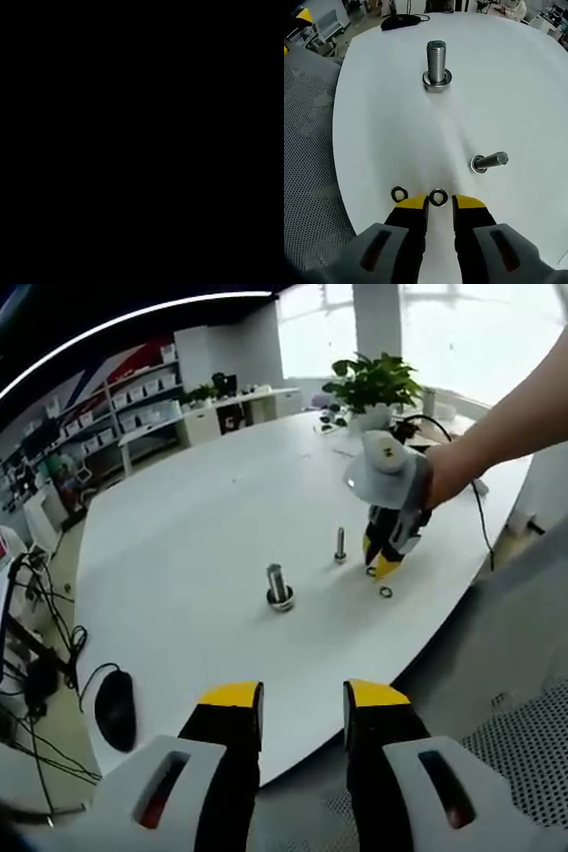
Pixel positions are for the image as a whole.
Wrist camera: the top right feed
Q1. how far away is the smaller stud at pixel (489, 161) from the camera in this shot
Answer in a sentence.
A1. The camera sees the smaller stud at pixel (489, 161) at a depth of 83 mm.

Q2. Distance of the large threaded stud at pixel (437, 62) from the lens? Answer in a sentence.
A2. In camera coordinates, the large threaded stud at pixel (437, 62) has a depth of 110 mm.

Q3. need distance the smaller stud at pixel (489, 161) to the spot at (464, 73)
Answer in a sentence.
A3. Going straight from the smaller stud at pixel (489, 161) to the spot at (464, 73) covers 139 mm.

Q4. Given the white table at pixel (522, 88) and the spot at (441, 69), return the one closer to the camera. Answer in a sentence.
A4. Comparing the white table at pixel (522, 88) with the spot at (441, 69), the nearer to the camera is the spot at (441, 69).

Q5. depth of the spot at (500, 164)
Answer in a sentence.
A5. The spot at (500, 164) has a depth from the camera of 69 mm.

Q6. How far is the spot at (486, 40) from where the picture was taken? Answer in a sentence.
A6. The spot at (486, 40) has a depth from the camera of 186 mm.

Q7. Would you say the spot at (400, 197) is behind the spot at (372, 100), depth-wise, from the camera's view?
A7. No

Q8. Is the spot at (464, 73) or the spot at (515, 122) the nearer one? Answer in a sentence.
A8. Between the spot at (464, 73) and the spot at (515, 122), the one more in the foreground is the spot at (515, 122).

